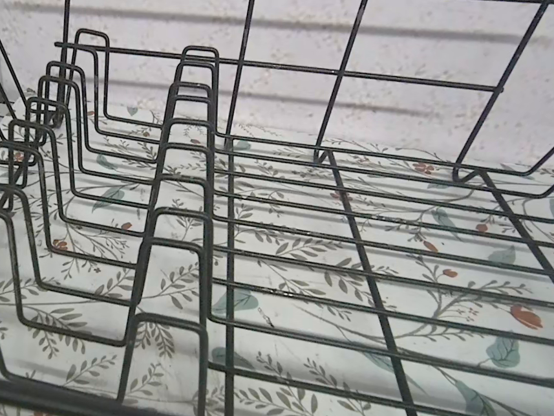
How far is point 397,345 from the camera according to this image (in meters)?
0.28

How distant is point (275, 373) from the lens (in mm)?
239

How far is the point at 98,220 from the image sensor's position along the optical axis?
0.29m

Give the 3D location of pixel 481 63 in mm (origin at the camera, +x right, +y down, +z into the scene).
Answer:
(157, -112, 469)

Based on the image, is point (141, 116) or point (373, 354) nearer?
point (373, 354)

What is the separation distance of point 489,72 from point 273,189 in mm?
223

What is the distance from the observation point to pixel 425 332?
0.29 meters

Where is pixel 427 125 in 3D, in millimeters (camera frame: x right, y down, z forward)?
(127, -70, 495)

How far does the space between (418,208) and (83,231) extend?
0.26 metres

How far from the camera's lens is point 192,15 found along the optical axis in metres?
0.41

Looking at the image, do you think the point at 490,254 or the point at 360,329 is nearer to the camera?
the point at 360,329

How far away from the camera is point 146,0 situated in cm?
39.8

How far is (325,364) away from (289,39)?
0.29 m

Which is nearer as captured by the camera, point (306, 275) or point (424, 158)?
point (306, 275)

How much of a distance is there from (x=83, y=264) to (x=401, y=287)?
20.2cm

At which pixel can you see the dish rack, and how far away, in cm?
(226, 238), 30.9 cm

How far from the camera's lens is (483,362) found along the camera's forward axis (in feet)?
0.95

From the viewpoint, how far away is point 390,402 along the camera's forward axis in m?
0.25
